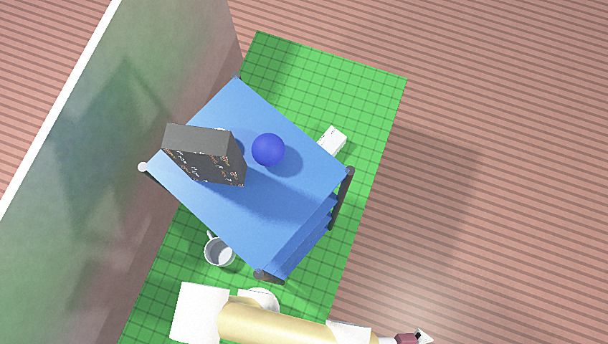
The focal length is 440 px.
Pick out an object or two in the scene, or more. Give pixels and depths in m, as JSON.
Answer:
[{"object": "box", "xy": [205, 153], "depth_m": 0.582}, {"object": "mug", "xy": [218, 251], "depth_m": 1.405}, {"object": "ball", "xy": [268, 150], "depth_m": 0.703}]

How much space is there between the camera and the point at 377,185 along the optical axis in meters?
2.348

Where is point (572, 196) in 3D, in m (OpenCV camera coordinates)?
(1.422, 0.131, 2.326)

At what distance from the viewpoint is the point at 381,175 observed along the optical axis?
236.3 centimetres

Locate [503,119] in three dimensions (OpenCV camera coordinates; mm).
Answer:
(1111, -293, 2444)

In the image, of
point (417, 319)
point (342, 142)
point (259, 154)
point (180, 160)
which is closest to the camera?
point (180, 160)

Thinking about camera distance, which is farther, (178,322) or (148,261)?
(148,261)

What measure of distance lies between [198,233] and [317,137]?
1.677ft

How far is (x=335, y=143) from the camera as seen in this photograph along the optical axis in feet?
4.683

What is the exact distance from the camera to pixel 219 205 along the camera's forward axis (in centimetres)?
73.6

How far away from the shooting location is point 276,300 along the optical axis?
1.337 metres

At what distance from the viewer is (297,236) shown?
0.949 meters

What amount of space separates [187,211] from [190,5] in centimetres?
63.8

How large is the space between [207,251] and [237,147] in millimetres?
799

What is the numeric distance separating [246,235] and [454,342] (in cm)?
179.4

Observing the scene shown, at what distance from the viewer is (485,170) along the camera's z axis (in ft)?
7.763

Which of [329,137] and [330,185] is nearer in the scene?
[330,185]

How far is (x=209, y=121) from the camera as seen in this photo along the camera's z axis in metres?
0.776
